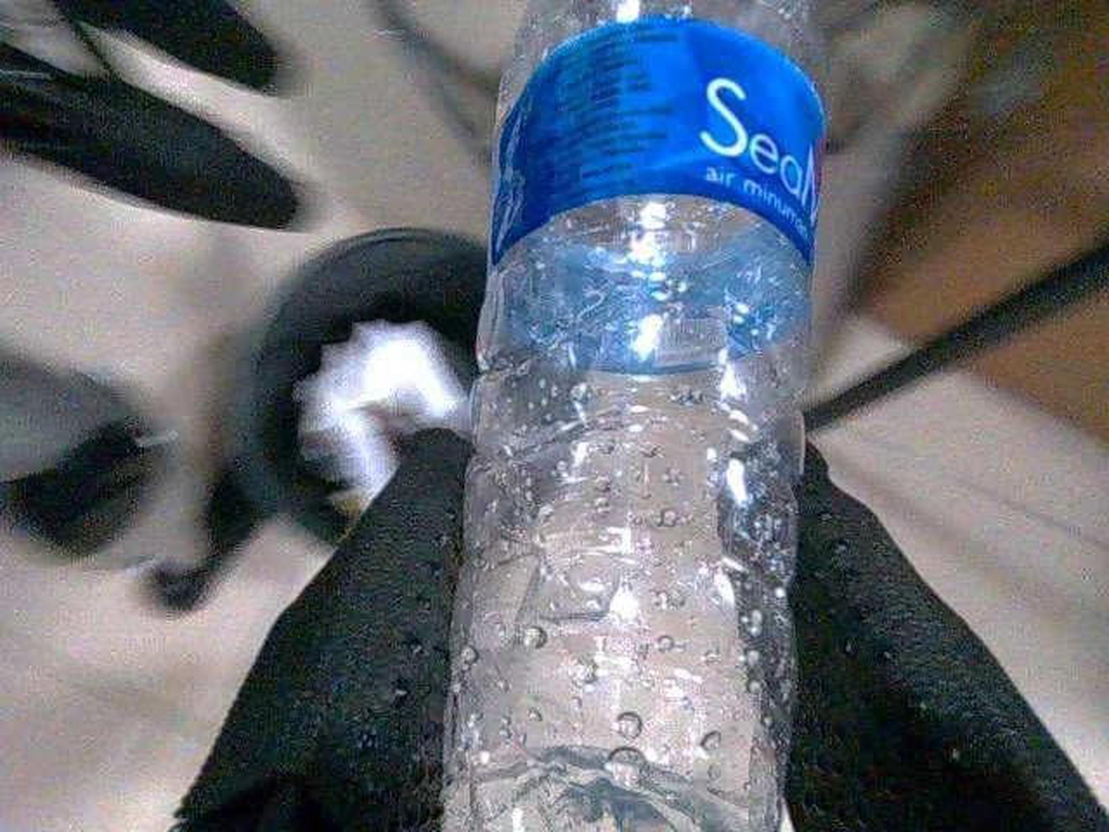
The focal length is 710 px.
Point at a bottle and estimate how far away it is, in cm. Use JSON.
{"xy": [621, 663], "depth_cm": 6.3}
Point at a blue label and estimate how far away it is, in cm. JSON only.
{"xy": [652, 104], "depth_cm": 8.1}
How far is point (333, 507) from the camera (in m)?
0.506
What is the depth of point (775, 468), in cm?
7.6
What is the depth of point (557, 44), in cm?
9.1
